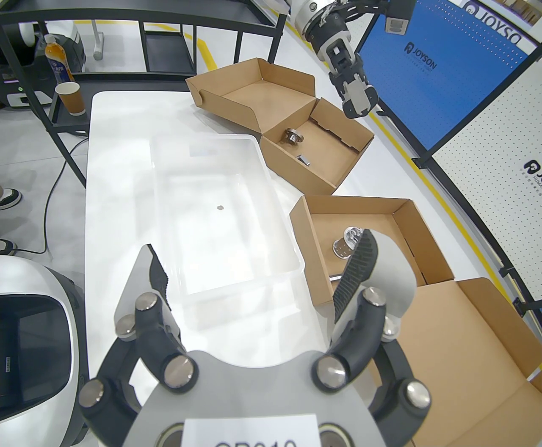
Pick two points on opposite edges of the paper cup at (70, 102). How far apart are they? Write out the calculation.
Physical size ≈ 11.7 cm
Opposite edges: (65, 82), (74, 115)
Size in the image = √((74 − 65)² + (115 − 82)²) = 34 px
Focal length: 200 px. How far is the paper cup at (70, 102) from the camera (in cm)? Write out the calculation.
Distance from the camera = focal length × physical size / size in the image = 200 × 11.7 / 34 = 68.8 cm
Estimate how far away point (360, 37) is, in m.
1.617
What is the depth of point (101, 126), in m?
0.424
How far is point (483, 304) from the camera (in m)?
0.353
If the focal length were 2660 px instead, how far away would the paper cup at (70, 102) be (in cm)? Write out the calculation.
Distance from the camera = focal length × physical size / size in the image = 2660 × 11.7 / 34 = 915.4 cm
